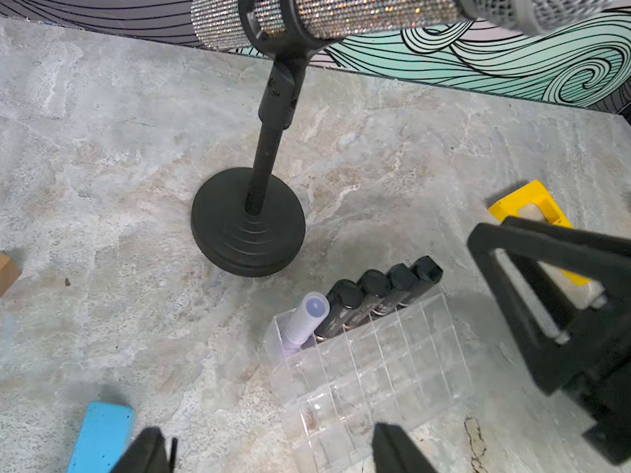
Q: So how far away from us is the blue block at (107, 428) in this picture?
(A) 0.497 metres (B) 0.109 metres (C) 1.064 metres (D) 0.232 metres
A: (D)
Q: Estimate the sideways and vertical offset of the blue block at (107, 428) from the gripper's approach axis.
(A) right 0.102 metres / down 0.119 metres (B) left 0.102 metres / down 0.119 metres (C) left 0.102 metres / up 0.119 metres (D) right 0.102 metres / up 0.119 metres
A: (B)
